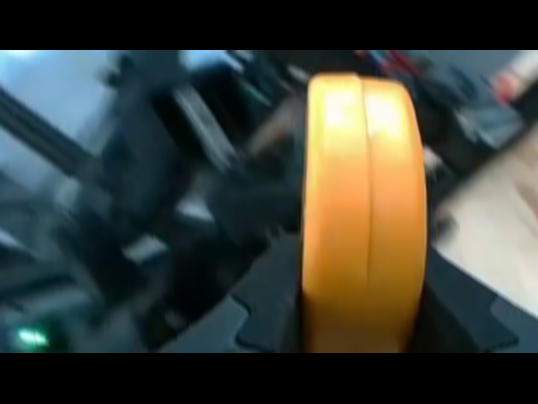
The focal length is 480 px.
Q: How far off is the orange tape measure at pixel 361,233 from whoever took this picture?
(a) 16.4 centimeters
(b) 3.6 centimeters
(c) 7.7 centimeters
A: (c) 7.7 centimeters
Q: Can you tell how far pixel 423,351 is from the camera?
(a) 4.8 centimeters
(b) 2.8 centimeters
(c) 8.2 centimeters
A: (c) 8.2 centimeters
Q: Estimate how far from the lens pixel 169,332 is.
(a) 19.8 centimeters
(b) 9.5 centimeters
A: (a) 19.8 centimeters
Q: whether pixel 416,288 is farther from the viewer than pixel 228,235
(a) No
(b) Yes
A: (a) No
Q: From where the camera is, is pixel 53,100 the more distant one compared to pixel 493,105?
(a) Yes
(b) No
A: (a) Yes
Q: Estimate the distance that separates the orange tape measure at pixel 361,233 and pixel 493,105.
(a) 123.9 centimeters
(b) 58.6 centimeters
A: (b) 58.6 centimeters
